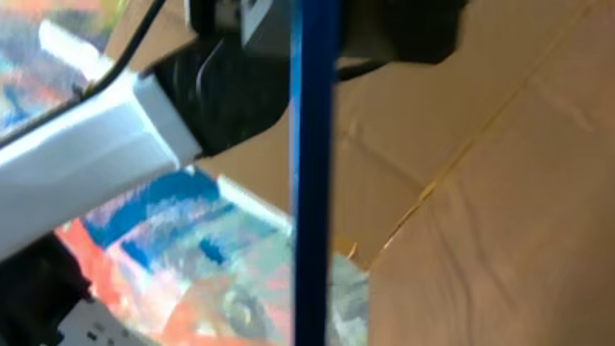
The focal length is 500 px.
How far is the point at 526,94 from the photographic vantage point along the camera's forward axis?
0.78 m

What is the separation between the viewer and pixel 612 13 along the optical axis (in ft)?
2.19

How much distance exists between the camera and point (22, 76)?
96.0 cm

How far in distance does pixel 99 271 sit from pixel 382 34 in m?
1.06

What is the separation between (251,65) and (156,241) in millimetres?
857

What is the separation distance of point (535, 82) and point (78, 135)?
2.283 ft

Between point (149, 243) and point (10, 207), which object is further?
point (149, 243)

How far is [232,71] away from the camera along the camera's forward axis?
0.26 m

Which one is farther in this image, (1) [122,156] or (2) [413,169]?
(2) [413,169]

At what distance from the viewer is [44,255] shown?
395mm

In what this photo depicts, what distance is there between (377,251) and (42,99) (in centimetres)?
67.4

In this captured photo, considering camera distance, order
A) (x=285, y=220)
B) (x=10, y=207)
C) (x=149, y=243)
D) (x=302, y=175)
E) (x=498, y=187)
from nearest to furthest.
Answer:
1. (x=302, y=175)
2. (x=10, y=207)
3. (x=498, y=187)
4. (x=285, y=220)
5. (x=149, y=243)

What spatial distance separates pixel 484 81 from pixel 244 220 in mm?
520

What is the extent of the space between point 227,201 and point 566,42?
66.0cm

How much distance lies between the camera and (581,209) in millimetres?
478

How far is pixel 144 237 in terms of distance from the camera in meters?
1.04

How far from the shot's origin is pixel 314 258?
9.7 centimetres

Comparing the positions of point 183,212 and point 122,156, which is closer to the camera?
point 122,156

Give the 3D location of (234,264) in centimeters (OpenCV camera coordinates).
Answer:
(-14.8, 19.0, 104.8)

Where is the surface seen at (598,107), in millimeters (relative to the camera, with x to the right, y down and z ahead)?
(343, -79, 559)

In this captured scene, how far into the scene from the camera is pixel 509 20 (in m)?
0.79

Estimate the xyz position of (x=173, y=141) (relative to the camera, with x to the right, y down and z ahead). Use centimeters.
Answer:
(-7.1, -1.6, 28.2)

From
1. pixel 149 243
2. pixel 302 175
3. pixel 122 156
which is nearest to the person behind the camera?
pixel 302 175
